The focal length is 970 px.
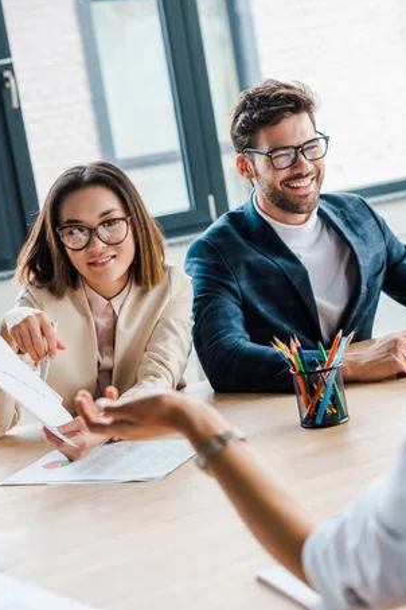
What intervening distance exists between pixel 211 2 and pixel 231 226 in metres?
1.48

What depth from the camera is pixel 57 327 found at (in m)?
2.05

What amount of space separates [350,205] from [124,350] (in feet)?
2.53

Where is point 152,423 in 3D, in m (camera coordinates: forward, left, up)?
(1.00, 0.05, -0.12)

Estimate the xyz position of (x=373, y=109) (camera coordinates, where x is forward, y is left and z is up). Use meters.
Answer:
(3.77, -0.66, 0.75)

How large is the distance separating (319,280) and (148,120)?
130 centimetres

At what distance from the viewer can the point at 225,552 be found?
42.9 inches

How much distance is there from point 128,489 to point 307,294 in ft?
3.27

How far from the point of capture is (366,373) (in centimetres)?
184

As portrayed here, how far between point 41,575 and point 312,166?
1.44 metres

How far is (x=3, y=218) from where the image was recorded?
10.4 ft

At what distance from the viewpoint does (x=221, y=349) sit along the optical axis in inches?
78.9

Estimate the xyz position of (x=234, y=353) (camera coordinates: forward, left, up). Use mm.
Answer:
(1957, -64, -98)

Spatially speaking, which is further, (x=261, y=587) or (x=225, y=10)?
(x=225, y=10)

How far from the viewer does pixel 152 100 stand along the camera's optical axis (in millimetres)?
3429

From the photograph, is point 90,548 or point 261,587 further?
point 90,548

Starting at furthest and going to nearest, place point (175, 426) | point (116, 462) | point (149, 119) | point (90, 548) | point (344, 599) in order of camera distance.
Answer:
point (149, 119)
point (116, 462)
point (90, 548)
point (175, 426)
point (344, 599)

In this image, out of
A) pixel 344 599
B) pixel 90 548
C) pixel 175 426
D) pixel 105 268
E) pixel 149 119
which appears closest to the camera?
pixel 344 599

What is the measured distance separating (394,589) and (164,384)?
1206 mm

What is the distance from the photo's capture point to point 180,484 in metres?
1.37

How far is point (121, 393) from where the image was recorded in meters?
2.03

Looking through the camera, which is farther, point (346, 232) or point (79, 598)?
point (346, 232)

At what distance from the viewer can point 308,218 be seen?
238cm
